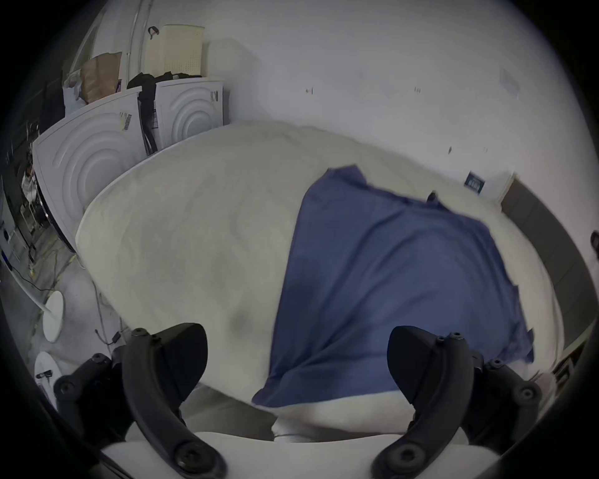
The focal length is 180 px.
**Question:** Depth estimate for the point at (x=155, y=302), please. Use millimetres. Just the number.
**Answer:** 171

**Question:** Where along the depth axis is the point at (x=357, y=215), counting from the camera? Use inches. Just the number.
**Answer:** 13.0

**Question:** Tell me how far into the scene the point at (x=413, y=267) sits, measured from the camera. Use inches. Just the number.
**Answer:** 10.0

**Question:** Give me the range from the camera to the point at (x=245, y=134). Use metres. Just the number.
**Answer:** 0.663

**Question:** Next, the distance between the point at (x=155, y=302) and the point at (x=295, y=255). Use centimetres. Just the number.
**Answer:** 20.6

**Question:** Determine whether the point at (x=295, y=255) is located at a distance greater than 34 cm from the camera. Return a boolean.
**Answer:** False

